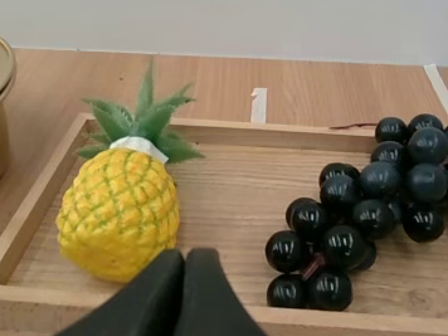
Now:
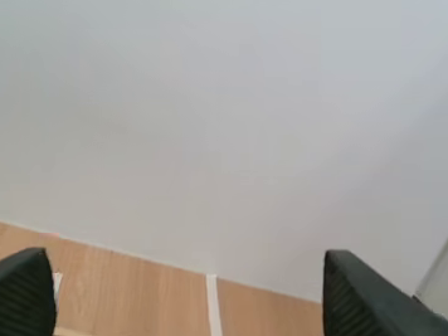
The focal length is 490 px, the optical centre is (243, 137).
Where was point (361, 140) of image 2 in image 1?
out of view
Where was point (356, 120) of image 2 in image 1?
out of view
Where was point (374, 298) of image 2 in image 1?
on the gripper
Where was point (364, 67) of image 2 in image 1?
out of view
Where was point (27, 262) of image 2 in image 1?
on the gripper
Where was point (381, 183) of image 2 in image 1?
out of view
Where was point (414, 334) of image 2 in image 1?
on the gripper
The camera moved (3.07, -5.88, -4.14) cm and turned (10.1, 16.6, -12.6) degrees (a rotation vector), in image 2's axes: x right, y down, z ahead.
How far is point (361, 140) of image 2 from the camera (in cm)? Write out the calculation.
Match in image 1: out of view, so can't triangulate
Depth ≈ 52.6 cm
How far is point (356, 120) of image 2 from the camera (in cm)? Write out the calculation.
Match in image 1: out of view, so can't triangulate
Depth ≈ 51.5 cm
